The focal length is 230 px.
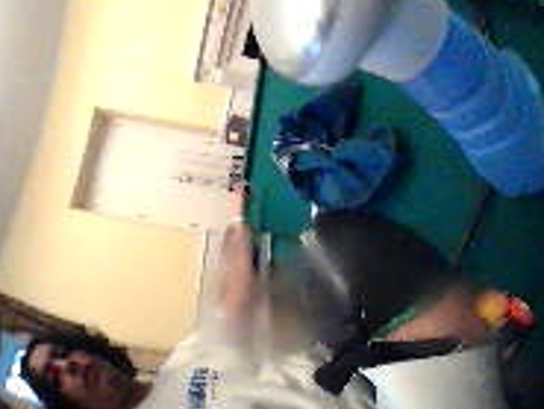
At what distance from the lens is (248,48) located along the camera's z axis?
238.5 centimetres

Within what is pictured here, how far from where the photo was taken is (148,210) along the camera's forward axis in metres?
2.661

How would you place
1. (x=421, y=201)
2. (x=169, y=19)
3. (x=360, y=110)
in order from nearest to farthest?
(x=421, y=201), (x=360, y=110), (x=169, y=19)

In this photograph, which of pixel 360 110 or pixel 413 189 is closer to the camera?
pixel 413 189

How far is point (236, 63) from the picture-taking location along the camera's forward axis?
2486mm

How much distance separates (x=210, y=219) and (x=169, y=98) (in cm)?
166.9

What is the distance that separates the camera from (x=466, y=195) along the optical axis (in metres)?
0.194

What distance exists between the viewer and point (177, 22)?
206.3 cm

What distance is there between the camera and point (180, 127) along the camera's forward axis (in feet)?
9.263

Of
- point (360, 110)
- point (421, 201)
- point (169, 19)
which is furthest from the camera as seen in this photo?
point (169, 19)

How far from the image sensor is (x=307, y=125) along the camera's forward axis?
39.9cm

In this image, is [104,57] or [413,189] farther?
[104,57]

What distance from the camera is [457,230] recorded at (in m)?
0.202

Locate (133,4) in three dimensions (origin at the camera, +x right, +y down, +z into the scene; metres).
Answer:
(-1.743, -2.390, 1.804)

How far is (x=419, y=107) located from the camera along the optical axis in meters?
0.253

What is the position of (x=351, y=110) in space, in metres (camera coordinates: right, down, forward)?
(0.153, -0.176, 0.395)

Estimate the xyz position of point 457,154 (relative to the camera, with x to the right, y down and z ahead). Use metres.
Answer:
(0.206, -0.046, 0.204)

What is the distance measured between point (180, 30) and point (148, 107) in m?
1.094

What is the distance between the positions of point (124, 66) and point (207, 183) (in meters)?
1.927

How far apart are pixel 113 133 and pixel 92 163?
1.621 ft

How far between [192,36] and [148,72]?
2.412 ft

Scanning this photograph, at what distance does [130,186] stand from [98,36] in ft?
6.789

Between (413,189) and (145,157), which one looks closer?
(413,189)
